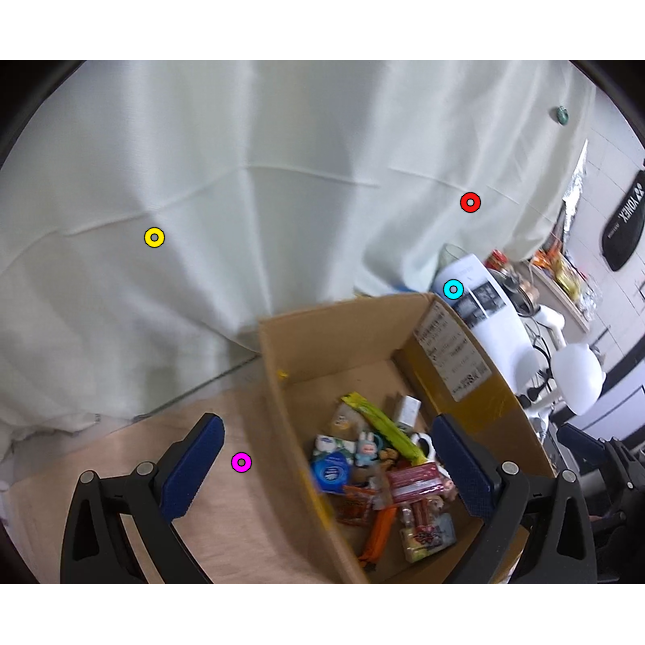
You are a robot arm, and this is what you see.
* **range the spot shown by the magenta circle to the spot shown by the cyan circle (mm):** 491
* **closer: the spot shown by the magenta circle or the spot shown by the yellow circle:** spot shown by the yellow circle
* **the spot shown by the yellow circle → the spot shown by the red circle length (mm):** 465
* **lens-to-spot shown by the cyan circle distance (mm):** 458
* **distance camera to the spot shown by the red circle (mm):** 336
